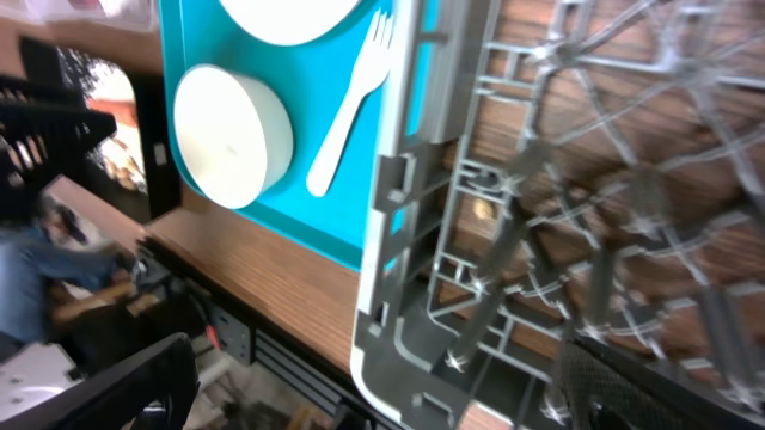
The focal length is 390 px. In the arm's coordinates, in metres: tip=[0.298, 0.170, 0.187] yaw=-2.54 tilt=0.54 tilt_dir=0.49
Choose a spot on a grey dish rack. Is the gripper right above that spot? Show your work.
Grey dish rack: at (407, 239)
Where the gripper would land: (535, 175)
Error right in the image: about -0.056 m
Error up in the image: about -0.033 m
Image right, in the arm's axes = (cos(yaw), sin(yaw)) = (cos(-2.54), sin(-2.54)) = (-0.824, -0.566)
Image up, in the arm's axes = (-sin(yaw), cos(yaw)) = (0.566, -0.824)
Move = error right * image right + error up * image up = -0.056 * (-0.824, -0.566) + (-0.033) * (0.566, -0.824) = (0.027, 0.059) m
New position = tip + move = (0.298, 0.170) + (0.027, 0.059) = (0.325, 0.229) m
Distance to move = sqrt(0.027^2 + 0.059^2) = 0.065 m
Lined up (within 0.02 m)? 0.065 >= 0.02, so no
